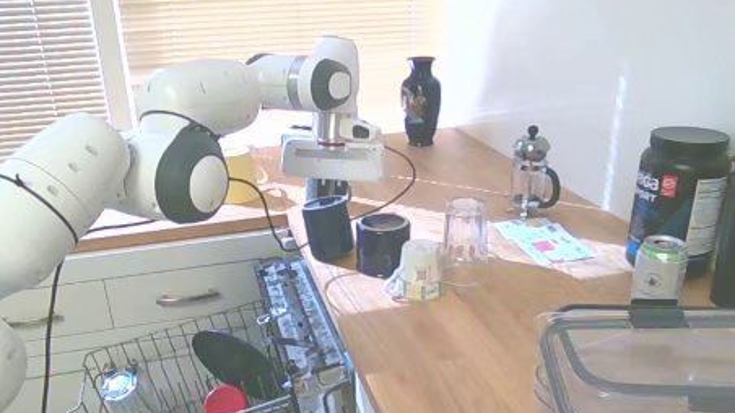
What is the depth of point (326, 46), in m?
1.100
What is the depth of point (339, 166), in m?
1.185
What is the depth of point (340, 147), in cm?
116.8
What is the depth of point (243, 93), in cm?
86.2
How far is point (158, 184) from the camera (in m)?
0.735
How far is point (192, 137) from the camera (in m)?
0.758
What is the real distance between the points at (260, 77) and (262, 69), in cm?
1.4
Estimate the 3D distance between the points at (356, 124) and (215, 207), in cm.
45.0
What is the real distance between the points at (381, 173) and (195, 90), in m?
0.455
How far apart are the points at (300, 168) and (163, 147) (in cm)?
48.4
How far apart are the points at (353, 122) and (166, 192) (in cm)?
50.2
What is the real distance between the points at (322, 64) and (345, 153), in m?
0.188
